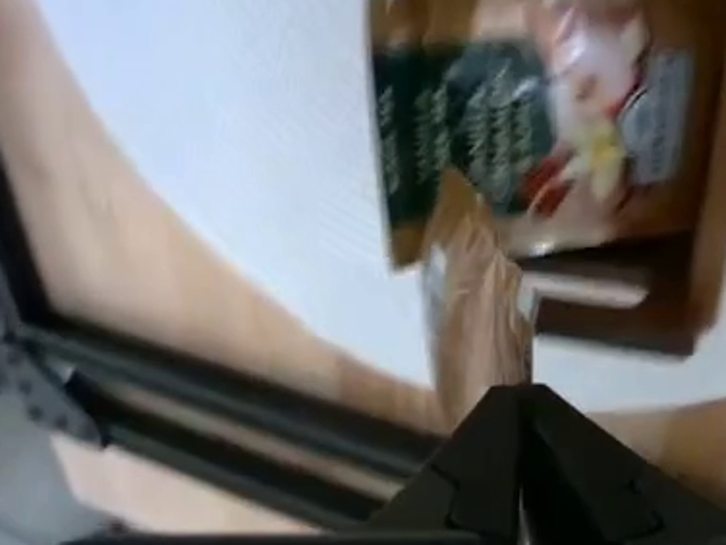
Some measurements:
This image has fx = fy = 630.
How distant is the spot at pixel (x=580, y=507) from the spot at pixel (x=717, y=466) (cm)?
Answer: 19.2cm
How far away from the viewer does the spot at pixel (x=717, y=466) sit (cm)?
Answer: 21.3cm
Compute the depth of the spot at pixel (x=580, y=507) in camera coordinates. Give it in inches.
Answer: 2.5in
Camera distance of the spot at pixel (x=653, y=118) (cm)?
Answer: 13.6cm
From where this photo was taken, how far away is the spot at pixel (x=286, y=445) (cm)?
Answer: 31.3cm
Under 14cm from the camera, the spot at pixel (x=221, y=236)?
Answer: no
